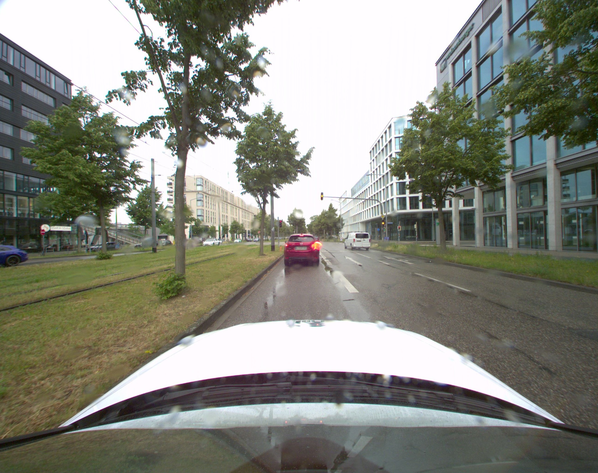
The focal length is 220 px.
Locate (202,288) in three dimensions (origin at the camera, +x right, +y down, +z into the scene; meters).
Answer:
(-2.68, 1.40, 5.95)

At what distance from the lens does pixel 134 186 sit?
56.1 ft

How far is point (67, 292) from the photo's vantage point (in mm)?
6029

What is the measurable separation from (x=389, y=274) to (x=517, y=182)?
24.9m

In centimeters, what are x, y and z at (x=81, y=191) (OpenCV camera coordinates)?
(-1279, -249, 1289)

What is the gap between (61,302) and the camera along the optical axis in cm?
519

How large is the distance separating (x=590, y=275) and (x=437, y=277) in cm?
446

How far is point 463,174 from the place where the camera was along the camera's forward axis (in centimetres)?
1324

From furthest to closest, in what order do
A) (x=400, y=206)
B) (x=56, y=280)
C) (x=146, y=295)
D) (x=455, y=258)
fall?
1. (x=400, y=206)
2. (x=455, y=258)
3. (x=56, y=280)
4. (x=146, y=295)

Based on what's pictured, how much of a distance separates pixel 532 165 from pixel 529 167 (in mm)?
199

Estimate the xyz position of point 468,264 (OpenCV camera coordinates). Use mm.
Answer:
(7817, 1350, 10596)

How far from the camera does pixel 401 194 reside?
50456 mm

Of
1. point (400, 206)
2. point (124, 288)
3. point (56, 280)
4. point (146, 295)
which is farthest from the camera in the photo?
point (400, 206)

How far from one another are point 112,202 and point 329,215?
56840mm

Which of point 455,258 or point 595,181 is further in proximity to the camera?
point 595,181

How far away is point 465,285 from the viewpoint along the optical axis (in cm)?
662

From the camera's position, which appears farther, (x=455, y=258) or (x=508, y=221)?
(x=508, y=221)

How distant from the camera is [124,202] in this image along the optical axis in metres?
16.7

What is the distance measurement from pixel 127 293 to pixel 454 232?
3524cm

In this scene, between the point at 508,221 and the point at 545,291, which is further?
the point at 508,221

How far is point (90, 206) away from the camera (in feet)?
80.3

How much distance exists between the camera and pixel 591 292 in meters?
5.76

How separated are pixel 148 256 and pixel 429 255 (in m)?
21.3
